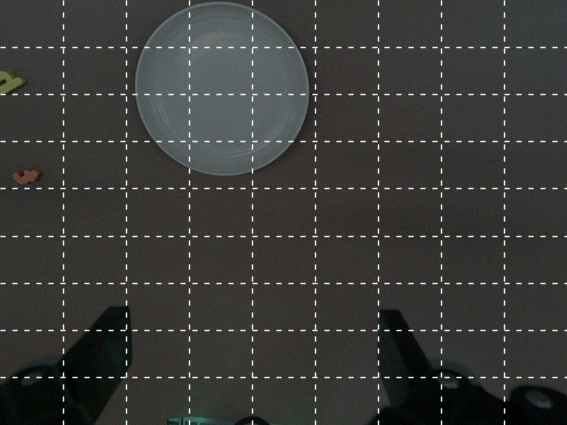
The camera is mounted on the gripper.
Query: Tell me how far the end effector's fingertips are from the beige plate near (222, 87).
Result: I estimate 37.4 cm.
